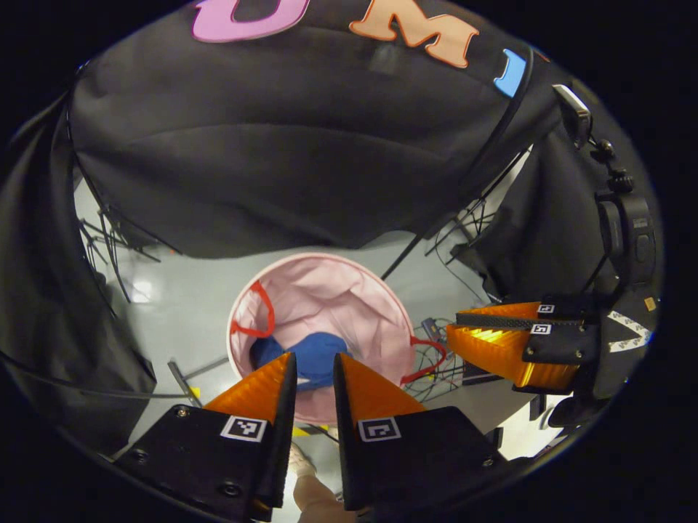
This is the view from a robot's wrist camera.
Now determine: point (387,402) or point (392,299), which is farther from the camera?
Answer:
point (392,299)
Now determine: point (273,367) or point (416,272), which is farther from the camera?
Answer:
point (416,272)
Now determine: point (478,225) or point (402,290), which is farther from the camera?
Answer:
point (478,225)
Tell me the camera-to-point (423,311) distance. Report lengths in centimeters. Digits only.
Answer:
94.4
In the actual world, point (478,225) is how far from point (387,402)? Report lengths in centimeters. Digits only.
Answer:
130.7
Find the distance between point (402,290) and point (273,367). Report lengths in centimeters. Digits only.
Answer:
88.8
